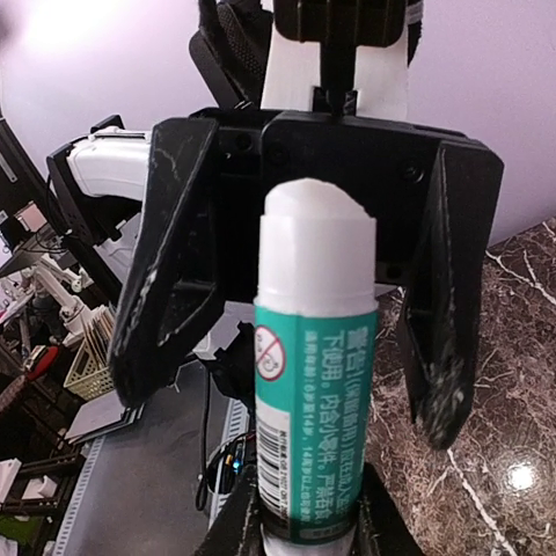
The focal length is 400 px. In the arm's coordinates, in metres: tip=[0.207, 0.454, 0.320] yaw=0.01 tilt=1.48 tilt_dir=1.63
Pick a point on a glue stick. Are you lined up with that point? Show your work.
Glue stick: pixel (315, 304)
Spot straight below the gripper: below the image
Offset right in the image ≈ 0.026 m
Offset up in the image ≈ -0.003 m
Image right, in the arm's axes = (cos(yaw), sin(yaw)) = (cos(0.01), sin(0.01)) = (1.000, 0.010)
Image up, in the arm's axes = (-sin(yaw), cos(yaw)) = (-0.010, 1.000)
Move = offset right × image right + offset up × image up = 0.026 × (1.000, 0.010) + (-0.003) × (-0.010, 1.000) = (0.026, -0.003) m
Target = tip + move = (0.207, 0.454) + (0.026, -0.003) = (0.233, 0.451) m
Length of the move = √(0.026² + (-0.003)²) = 0.026 m
Lined up (within 0.02 m)? 0.026 ≥ 0.02, so no
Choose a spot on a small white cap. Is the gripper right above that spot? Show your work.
Small white cap: pixel (319, 236)
Spot straight below the gripper: below the image
Offset right in the image ≈ 0.030 m
Offset up in the image ≈ 0.002 m
Image right, in the arm's axes = (cos(yaw), sin(yaw)) = (cos(0.01), sin(0.01)) = (1.000, 0.010)
Image up, in the arm's axes = (-sin(yaw), cos(yaw)) = (-0.010, 1.000)
Move = offset right × image right + offset up × image up = 0.030 × (1.000, 0.010) + 0.002 × (-0.010, 1.000) = (0.030, 0.002) m
Target = tip + move = (0.207, 0.454) + (0.030, 0.002) = (0.237, 0.456) m
Length of the move = √(0.030² + 0.002²) = 0.030 m
Lined up (within 0.02 m)? 0.030 ≥ 0.02, so no
